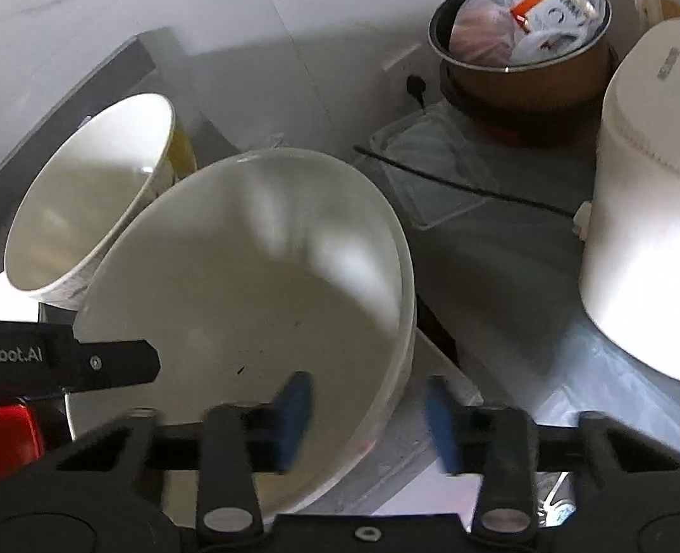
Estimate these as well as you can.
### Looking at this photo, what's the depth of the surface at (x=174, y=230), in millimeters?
210 millimeters

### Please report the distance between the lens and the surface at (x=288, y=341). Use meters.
0.214 meters

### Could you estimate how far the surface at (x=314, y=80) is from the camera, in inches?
25.4 inches

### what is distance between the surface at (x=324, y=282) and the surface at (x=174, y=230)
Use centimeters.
7.5 centimeters

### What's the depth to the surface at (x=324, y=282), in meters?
0.206 meters

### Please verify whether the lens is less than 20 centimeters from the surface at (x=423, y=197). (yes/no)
no

